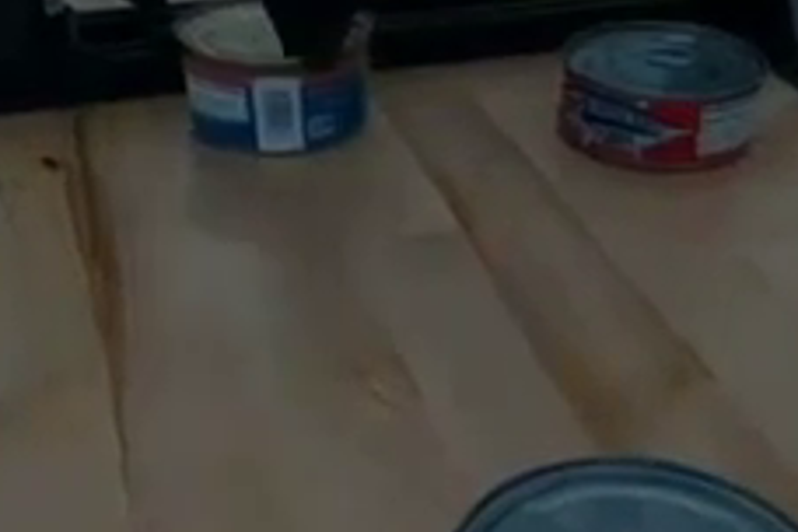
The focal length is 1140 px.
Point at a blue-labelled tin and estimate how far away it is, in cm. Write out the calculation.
Position in the image: (274, 106)
Endpoints: (187, 78), (365, 78)
Size in the image = 365 − 187 = 178 px
Actual size ≈ 7.7 cm
Depth = focal length × actual size ÷ size in the image = 1140 × 7.7 ÷ 178 = 49.3 cm
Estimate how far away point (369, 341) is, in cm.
37.9
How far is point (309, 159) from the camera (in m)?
0.49
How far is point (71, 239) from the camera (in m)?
0.44
